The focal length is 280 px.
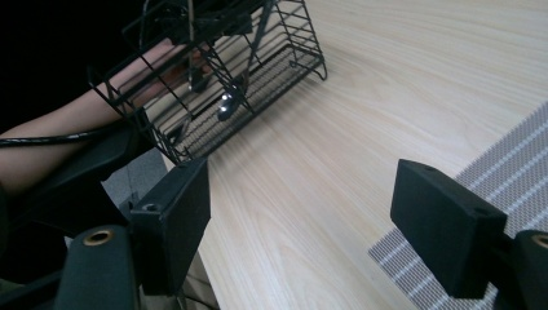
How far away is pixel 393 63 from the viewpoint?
31.0cm

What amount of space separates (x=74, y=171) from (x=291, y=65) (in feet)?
1.074

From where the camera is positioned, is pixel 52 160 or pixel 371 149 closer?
pixel 371 149

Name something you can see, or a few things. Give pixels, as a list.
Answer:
- basket (213, 78)

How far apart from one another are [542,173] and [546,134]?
0.034 meters

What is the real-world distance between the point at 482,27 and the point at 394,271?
0.268m

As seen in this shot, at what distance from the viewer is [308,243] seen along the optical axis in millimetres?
227

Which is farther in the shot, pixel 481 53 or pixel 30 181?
pixel 30 181

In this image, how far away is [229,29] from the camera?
36.5cm

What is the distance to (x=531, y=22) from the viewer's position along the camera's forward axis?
0.870ft

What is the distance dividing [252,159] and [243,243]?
3.78 inches

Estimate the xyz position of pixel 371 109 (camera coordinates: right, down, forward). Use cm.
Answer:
(9.9, -4.6, 28.4)

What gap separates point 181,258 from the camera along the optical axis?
7.5cm

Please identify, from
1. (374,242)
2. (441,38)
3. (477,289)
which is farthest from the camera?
(441,38)

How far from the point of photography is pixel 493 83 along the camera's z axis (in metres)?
0.244

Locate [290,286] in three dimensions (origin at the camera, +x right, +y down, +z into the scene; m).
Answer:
(0.013, 0.100, 0.212)

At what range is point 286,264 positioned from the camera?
22.4 cm

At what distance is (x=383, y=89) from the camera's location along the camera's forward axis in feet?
0.964
